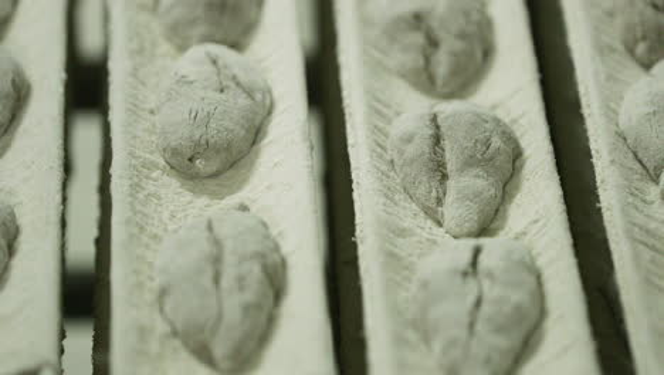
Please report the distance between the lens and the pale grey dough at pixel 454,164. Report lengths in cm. 92.1cm.
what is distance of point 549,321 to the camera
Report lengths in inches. 34.1in.
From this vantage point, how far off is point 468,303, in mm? 856mm.
